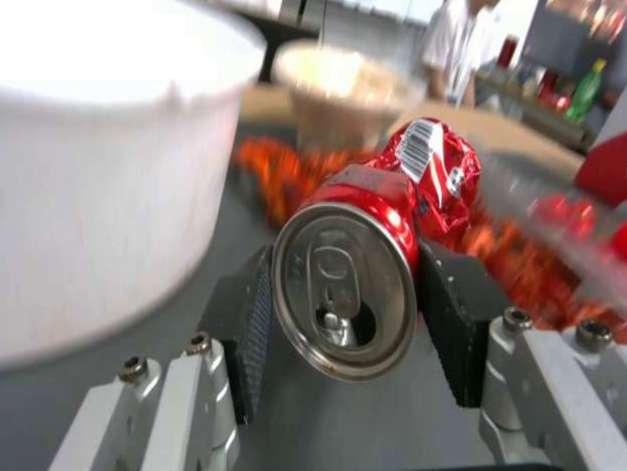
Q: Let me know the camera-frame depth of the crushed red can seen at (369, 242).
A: 4.3 inches
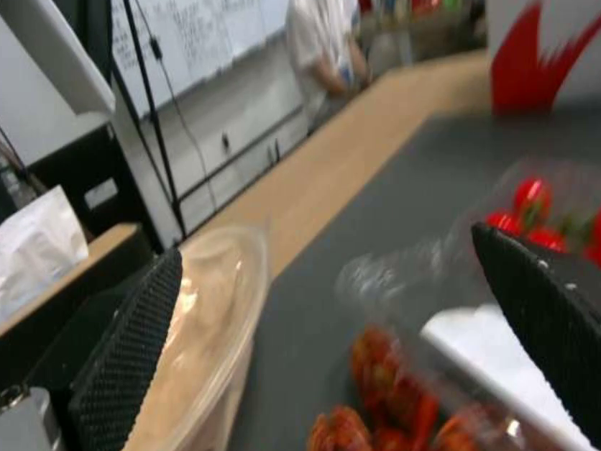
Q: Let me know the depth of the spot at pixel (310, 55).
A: 68.7 inches
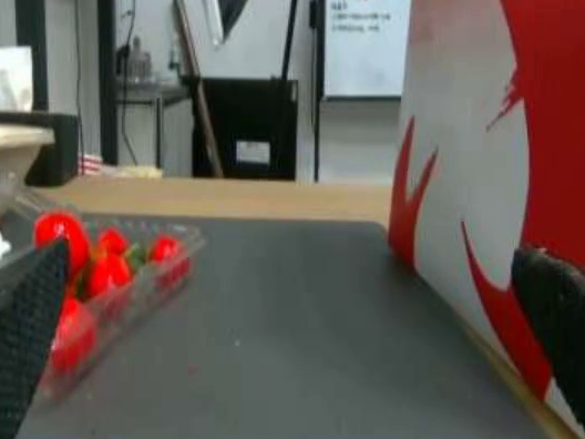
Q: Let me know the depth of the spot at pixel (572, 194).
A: 10.4 inches
